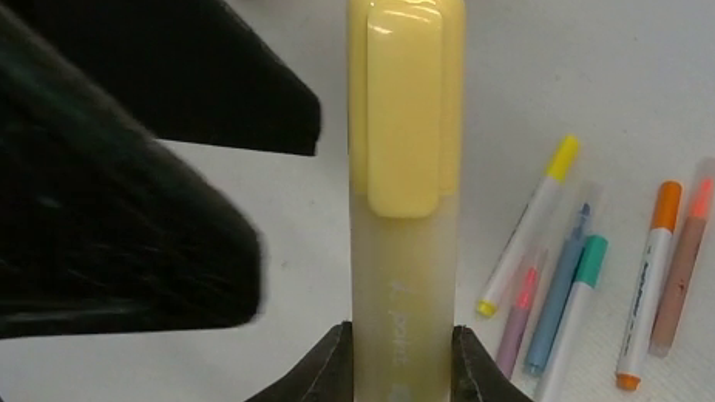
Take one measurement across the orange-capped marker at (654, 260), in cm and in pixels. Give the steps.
Real size ≈ 12.3 cm
Opposite edges: (625, 390), (672, 182)
Size in the image = sqrt((672 - 625)^2 + (390 - 182)^2) = 213 px
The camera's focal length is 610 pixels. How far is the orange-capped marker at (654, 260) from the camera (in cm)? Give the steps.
Depth = focal length * real size / size in the image = 610 * 12.3 / 213 = 35.2 cm
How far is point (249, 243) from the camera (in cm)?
7.5
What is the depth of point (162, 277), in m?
0.07
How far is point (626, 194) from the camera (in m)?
0.36
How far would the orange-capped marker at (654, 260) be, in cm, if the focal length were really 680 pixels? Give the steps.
Depth = focal length * real size / size in the image = 680 * 12.3 / 213 = 39.3 cm
